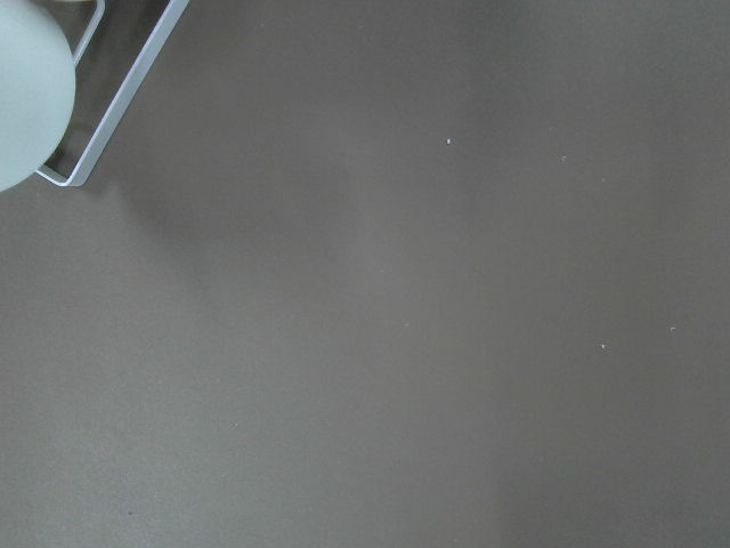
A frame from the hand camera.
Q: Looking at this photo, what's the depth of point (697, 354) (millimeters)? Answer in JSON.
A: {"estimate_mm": 294}
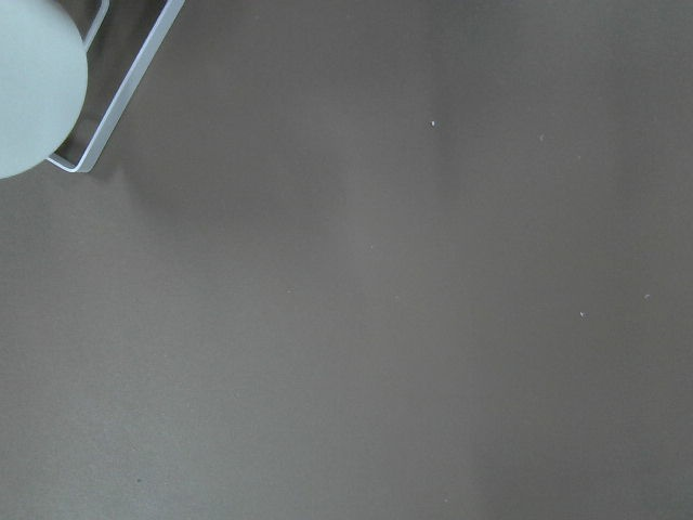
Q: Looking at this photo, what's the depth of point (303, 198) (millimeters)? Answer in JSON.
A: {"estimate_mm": 278}
